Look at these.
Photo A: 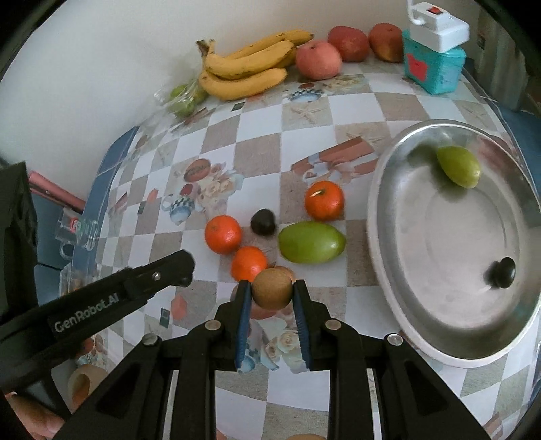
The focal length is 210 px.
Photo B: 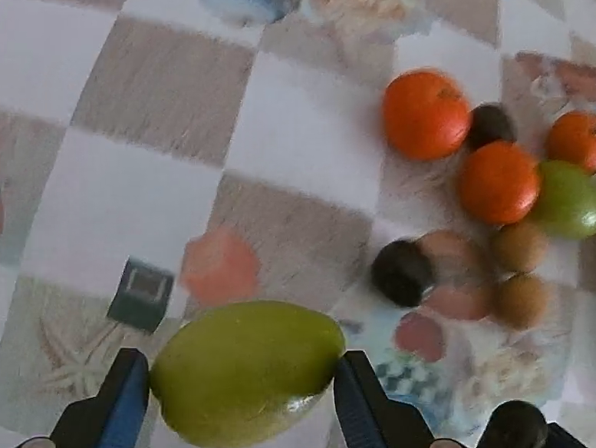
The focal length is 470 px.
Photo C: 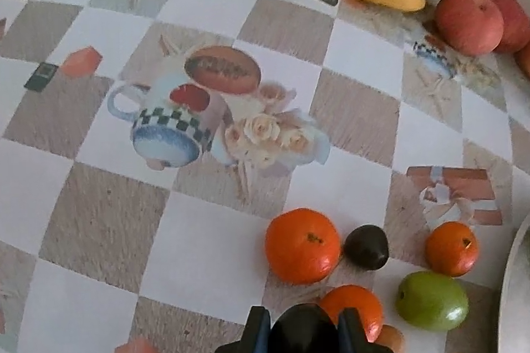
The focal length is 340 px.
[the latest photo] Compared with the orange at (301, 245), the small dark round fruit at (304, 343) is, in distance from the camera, closer.
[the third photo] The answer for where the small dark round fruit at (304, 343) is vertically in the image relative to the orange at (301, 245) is down.
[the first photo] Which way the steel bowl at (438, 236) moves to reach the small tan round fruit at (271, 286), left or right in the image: left.
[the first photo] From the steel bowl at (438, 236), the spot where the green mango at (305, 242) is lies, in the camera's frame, 0.13 m to the left, 0.00 m down and 0.02 m forward.
